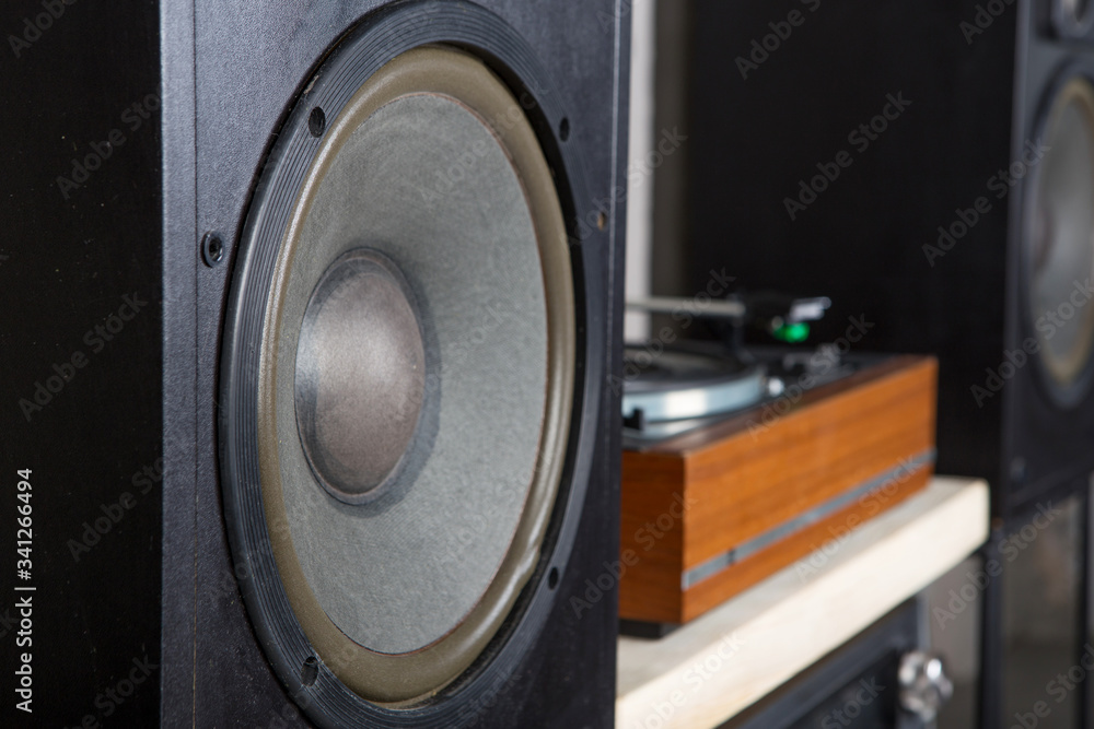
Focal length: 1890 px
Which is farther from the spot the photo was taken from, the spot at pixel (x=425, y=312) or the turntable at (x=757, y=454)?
the turntable at (x=757, y=454)

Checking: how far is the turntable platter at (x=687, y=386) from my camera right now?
6.5ft

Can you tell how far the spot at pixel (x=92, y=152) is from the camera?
4.1ft

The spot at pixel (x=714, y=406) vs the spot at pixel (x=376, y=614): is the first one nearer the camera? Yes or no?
no

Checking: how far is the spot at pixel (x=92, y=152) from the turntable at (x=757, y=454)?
3.0ft

